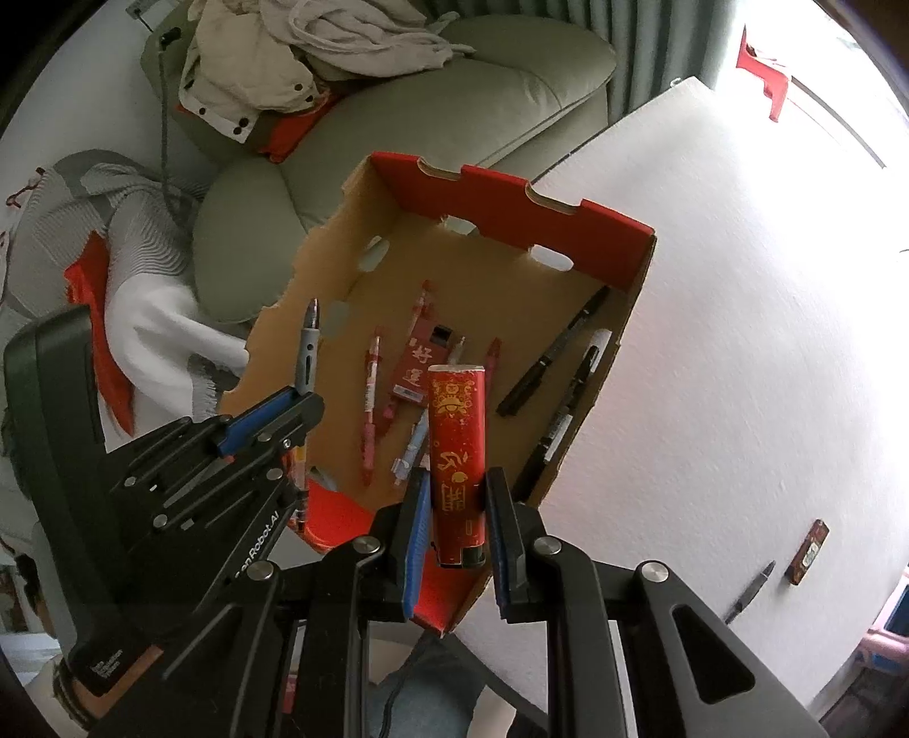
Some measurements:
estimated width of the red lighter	1.8 cm
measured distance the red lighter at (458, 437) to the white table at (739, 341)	27.8 cm
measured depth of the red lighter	11.0 cm
